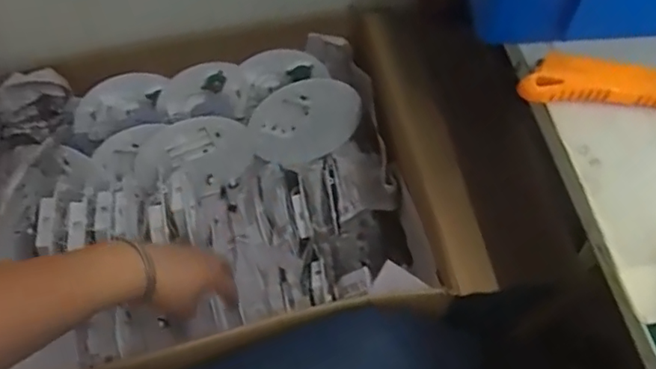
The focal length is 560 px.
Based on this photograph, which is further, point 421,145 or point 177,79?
point 177,79

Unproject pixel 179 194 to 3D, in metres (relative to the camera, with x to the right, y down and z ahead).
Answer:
(-0.173, 0.012, 0.647)

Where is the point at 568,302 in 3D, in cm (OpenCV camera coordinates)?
(31.9, 15.7, 74.3)

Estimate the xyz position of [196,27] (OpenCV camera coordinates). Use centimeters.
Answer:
(-15.7, -18.8, 66.9)

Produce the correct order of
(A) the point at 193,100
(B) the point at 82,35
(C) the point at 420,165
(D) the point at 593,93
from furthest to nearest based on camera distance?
(A) the point at 193,100 → (C) the point at 420,165 → (B) the point at 82,35 → (D) the point at 593,93

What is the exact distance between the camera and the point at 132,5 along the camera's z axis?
20.82 inches

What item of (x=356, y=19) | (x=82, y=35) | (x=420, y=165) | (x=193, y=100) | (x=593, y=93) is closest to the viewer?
(x=593, y=93)

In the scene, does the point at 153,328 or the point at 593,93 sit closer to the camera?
the point at 593,93

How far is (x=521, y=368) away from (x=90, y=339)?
1.842 ft

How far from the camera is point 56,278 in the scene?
0.398 meters

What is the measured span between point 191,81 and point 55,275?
1.187 feet

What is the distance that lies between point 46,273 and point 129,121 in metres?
0.356

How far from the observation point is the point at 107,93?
0.685 metres

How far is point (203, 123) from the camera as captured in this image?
2.192 ft

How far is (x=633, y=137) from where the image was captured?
402 mm

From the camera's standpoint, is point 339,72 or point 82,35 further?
point 339,72

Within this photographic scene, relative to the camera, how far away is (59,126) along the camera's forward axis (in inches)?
24.19

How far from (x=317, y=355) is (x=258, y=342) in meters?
0.070

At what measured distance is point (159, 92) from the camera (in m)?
0.707

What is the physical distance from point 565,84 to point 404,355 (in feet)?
0.820

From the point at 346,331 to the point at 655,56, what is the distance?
321 millimetres

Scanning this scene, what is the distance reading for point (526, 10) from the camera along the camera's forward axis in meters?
0.415

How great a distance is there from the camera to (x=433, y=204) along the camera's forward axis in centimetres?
56.8
